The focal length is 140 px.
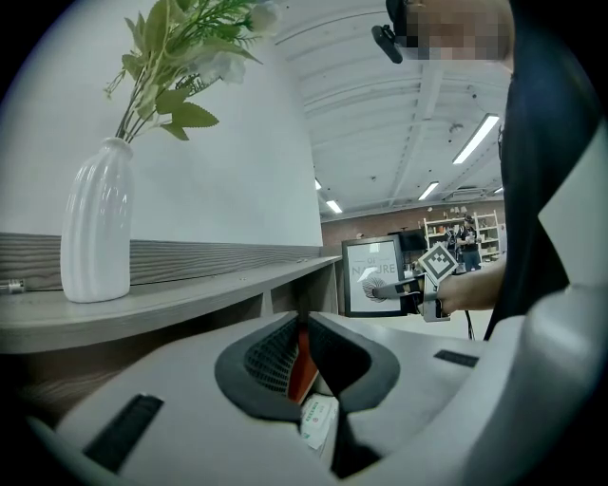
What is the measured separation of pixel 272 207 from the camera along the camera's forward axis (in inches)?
15.45

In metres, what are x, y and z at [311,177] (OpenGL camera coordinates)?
(0.040, 0.364, -0.764)

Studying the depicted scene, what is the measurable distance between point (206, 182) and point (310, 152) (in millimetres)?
806

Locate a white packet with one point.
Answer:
[318,423]

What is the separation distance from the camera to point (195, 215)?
0.193m

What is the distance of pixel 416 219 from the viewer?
3.679 m

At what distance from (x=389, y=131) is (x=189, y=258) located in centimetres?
274.4

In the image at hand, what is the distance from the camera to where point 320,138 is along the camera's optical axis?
1867mm

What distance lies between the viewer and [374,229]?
3972mm

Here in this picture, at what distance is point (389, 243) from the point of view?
1.120 ft

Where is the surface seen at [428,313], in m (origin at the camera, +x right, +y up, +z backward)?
(0.261, -0.149, -0.225)

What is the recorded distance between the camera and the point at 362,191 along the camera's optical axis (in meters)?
3.521

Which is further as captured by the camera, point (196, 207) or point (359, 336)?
point (196, 207)

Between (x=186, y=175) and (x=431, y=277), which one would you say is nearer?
(x=186, y=175)

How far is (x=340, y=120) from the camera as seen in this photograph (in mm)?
1547

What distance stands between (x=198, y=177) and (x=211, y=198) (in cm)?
4.3

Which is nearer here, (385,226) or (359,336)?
(359,336)

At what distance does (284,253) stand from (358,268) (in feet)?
0.684
